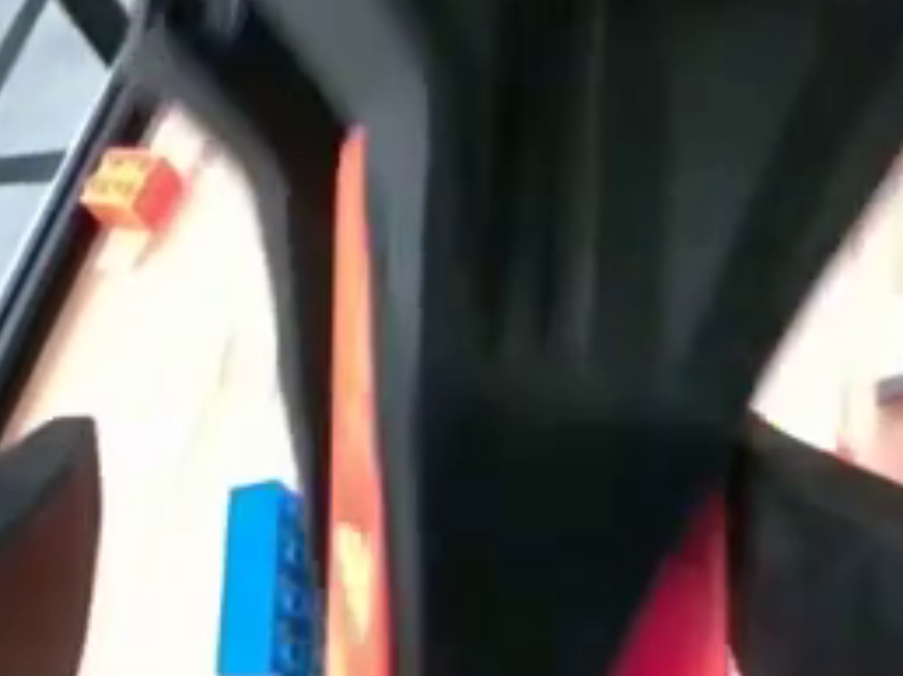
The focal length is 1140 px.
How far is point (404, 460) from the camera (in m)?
0.083
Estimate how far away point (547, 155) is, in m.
0.079
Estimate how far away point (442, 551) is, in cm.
8.3
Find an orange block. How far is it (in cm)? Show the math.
Pixel: (131, 194)
Opposite edges: (98, 169), (170, 214)
Apparent size = sqrt((170 - 98)^2 + (214 - 169)^2) = 85 px
True size: about 4.0 cm
Distance from the camera = focal length * true size / apparent size = 1140 * 4.0 / 85 = 53.6 cm
